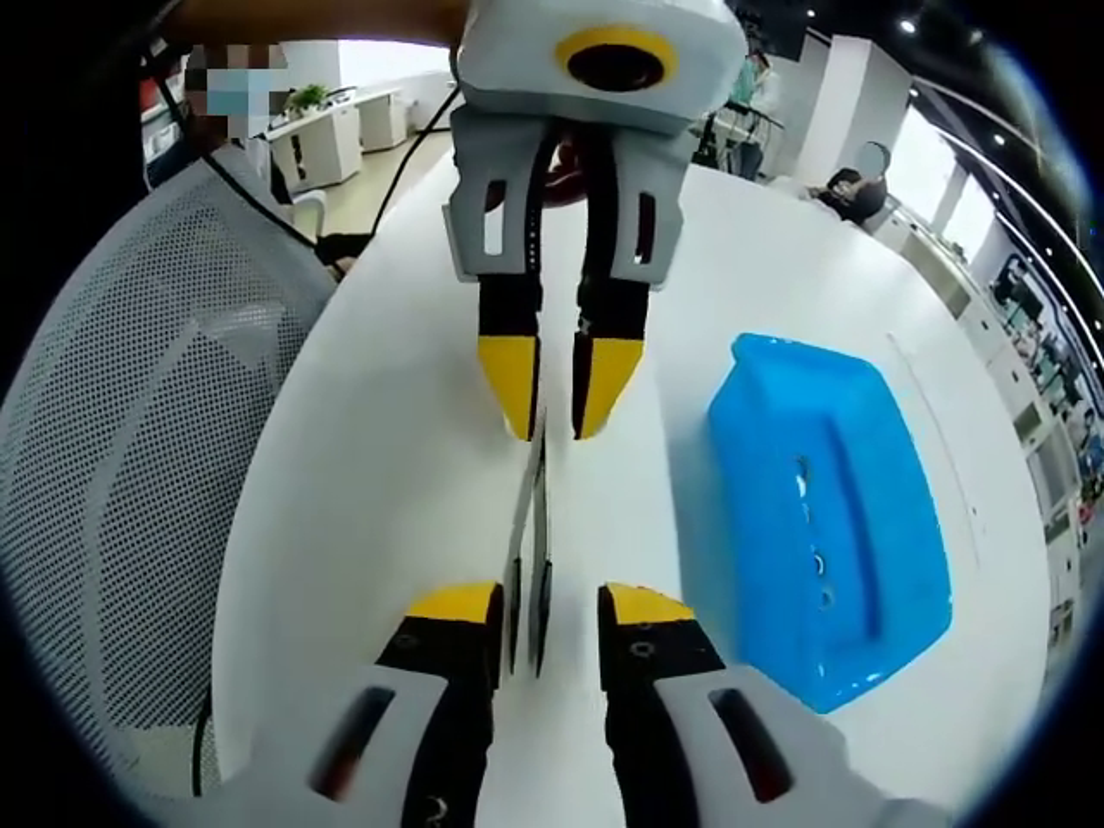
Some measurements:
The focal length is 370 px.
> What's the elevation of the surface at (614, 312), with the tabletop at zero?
69 mm
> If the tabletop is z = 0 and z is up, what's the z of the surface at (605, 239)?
91 mm
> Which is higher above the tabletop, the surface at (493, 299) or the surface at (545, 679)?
the surface at (493, 299)
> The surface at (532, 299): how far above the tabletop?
73 mm
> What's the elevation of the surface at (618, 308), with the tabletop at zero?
71 mm
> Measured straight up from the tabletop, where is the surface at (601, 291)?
76 mm
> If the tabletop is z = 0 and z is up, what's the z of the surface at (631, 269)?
83 mm
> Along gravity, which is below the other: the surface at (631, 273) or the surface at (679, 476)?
the surface at (679, 476)
